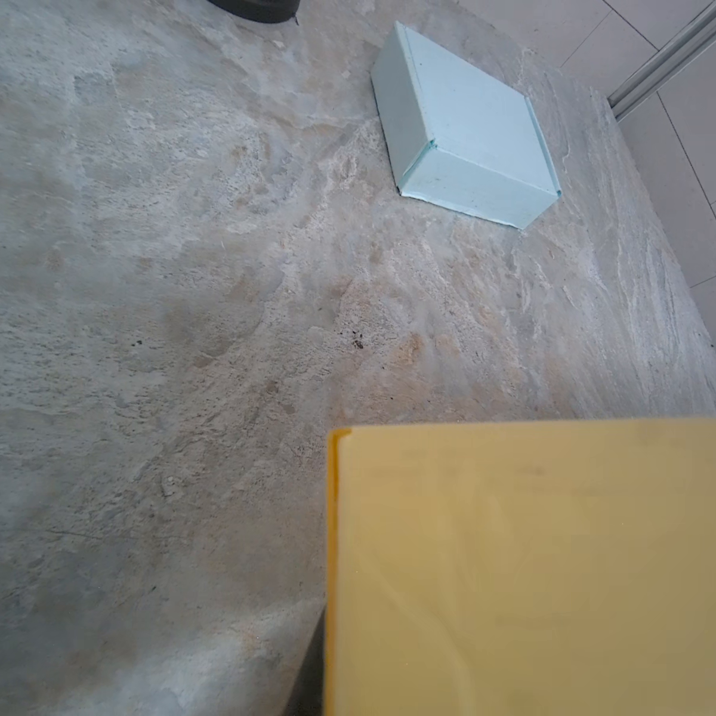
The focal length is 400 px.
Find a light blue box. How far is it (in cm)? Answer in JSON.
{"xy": [469, 155], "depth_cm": 29.0}
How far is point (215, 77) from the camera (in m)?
0.244
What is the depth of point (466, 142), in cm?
29.1
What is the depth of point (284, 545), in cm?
18.2
